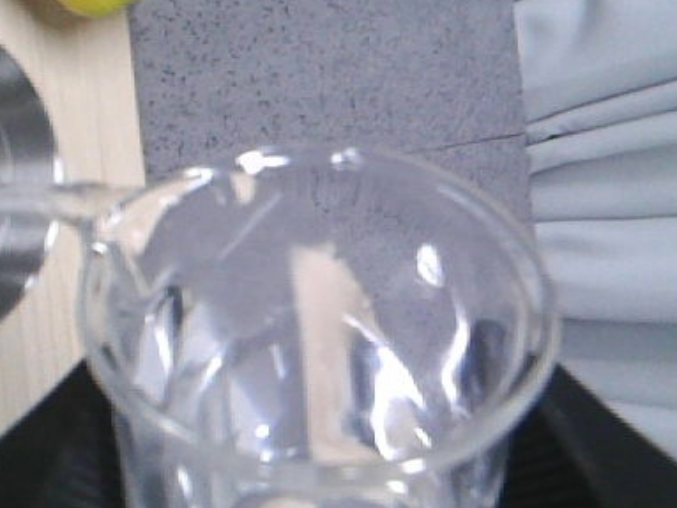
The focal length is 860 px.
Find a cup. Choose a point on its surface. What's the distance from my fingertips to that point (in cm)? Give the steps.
Where the fingertips would meet: at (324, 388), depth ≈ 11.7 cm
Cup: at (322, 326), depth ≈ 11.7 cm
Ahead = object depth − fingertip depth = 11.7 − 11.7 = 0.0 cm
Right of the fingertips ≈ 0.0 cm
Down from the fingertips ≈ -0.8 cm
Total distance = √(ahead² + right² + down²) = √(0.0² + 0.0² + (-0.8)²) = 0.8 cm
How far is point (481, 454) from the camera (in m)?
0.104
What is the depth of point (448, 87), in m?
0.480
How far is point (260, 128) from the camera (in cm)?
36.2
